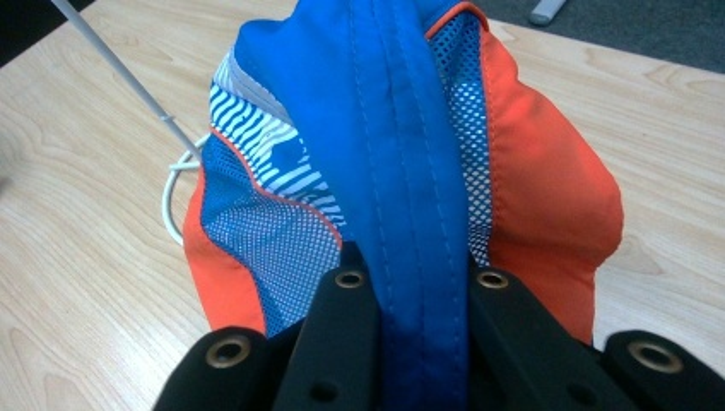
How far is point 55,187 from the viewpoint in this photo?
14.26 inches

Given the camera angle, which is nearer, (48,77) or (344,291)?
(344,291)

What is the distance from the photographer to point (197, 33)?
0.450 metres

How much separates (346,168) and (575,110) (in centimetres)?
29.0

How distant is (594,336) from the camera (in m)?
0.219

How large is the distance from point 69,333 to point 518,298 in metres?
0.338

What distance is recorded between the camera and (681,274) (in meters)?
0.227

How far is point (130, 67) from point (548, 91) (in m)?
0.456

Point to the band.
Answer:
(411, 172)

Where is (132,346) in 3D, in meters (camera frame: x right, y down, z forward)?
(-0.165, 0.102, 0.266)

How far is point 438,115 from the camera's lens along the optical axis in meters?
0.080

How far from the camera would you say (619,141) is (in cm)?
27.9

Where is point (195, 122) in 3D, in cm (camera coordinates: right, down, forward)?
(-16.7, -8.3, 37.3)

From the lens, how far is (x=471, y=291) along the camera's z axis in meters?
0.073

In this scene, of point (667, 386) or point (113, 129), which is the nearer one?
point (667, 386)

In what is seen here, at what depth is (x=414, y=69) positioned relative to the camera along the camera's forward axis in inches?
3.29

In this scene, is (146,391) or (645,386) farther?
(146,391)

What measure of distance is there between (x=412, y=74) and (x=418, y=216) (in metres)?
0.032
